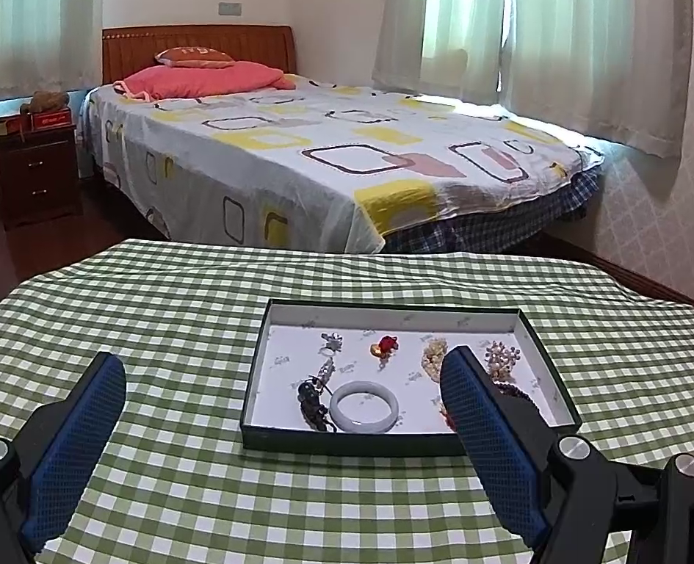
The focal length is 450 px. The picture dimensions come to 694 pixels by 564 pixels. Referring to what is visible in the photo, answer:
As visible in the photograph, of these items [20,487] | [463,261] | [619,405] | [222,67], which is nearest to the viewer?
[20,487]

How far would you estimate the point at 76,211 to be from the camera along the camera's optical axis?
1.989 metres

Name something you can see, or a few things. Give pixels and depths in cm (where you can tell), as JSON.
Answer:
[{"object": "tray", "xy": [406, 442], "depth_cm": 38.4}, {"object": "dark bead bracelet", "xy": [508, 388]}]

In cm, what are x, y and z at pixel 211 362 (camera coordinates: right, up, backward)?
(-15.0, -9.3, -48.8)

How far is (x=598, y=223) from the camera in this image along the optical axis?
179.7cm

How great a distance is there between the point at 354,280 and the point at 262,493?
39.0cm

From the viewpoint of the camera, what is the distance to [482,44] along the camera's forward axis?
1.826m

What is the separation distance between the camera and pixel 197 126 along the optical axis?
4.274 feet

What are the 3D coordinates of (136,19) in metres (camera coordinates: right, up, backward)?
(-1.198, 1.528, -2.090)

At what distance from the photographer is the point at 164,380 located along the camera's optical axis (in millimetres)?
450

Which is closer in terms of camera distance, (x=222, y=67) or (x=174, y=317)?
(x=174, y=317)

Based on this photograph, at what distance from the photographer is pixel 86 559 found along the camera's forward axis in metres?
0.256

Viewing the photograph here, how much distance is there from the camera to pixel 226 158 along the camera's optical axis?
107.8cm

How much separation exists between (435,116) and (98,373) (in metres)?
1.907

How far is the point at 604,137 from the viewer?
1.596m

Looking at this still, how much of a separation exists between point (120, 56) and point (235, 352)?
233.9 centimetres

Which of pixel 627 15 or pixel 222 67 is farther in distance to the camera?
pixel 222 67

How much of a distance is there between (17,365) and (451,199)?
2.890 feet
